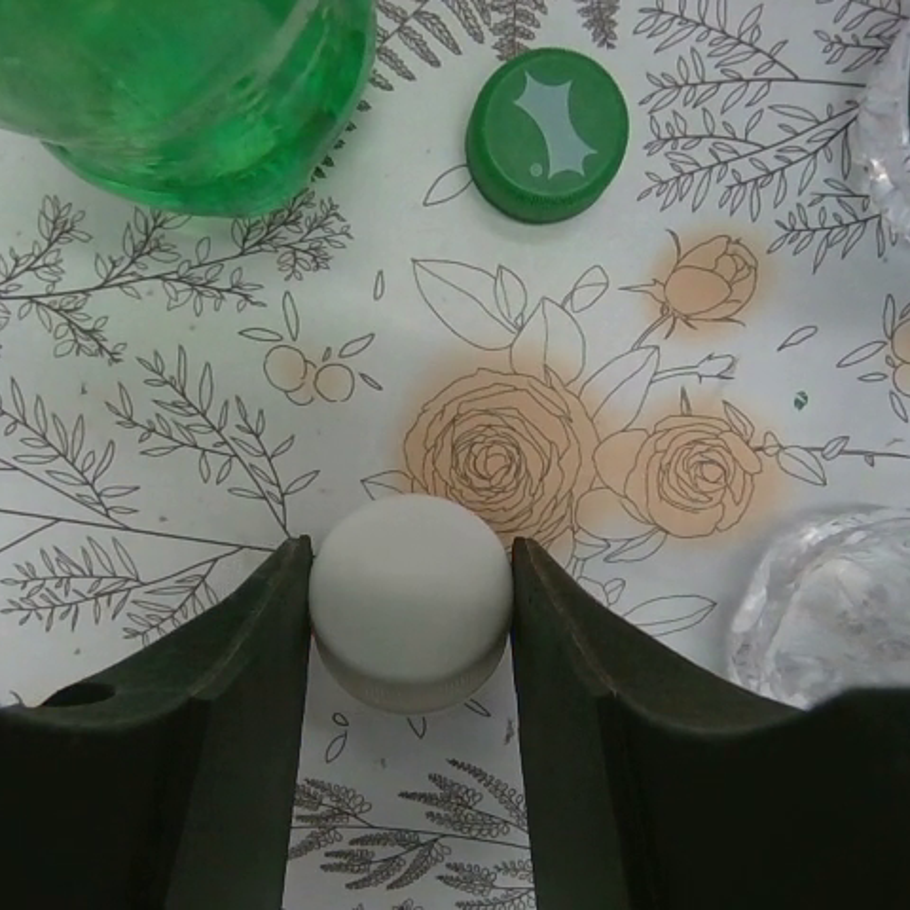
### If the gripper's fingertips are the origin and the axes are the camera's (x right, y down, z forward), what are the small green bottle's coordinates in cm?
(-2.6, -6.1, -6.2)

